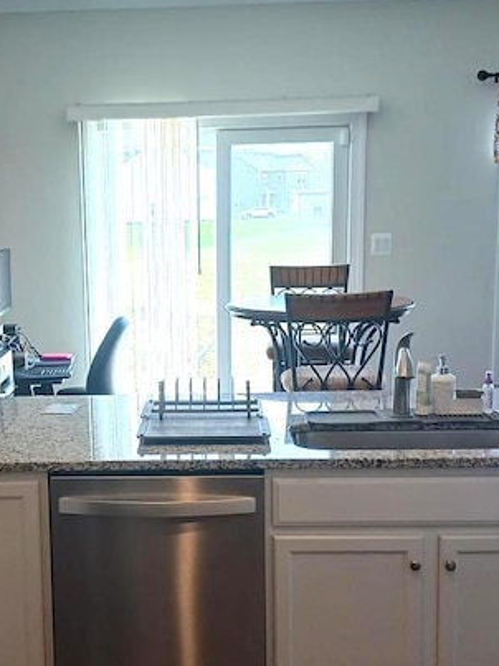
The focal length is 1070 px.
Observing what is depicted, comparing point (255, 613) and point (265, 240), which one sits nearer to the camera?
point (255, 613)

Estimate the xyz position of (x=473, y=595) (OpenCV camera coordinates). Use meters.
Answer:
(0.57, 0.67, 2.76)

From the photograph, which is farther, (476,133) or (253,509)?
(476,133)

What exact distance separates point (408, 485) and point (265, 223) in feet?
12.8

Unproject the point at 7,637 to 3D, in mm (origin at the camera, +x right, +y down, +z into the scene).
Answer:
(-634, 798, 2721)

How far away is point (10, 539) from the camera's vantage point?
2693 millimetres

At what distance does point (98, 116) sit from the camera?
619 cm

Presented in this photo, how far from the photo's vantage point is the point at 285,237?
6.46 metres

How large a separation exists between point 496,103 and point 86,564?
450cm

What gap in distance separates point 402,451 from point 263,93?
3887 millimetres

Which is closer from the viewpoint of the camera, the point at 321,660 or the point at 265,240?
the point at 321,660

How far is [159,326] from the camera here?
643 centimetres

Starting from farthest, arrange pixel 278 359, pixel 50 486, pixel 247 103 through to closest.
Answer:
pixel 247 103
pixel 278 359
pixel 50 486

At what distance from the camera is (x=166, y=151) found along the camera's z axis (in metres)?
6.30

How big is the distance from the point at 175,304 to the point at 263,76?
55.0 inches

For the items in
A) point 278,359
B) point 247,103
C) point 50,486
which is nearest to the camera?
point 50,486

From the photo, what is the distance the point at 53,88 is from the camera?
20.3 ft

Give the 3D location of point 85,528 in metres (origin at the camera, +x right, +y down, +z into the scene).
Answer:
(-0.42, 0.50, 2.68)

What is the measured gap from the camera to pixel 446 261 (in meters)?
6.42

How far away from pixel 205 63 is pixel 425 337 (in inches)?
80.4

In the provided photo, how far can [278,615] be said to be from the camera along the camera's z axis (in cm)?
274

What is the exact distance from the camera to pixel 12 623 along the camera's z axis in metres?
2.72

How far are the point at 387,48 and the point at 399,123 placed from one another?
42 cm
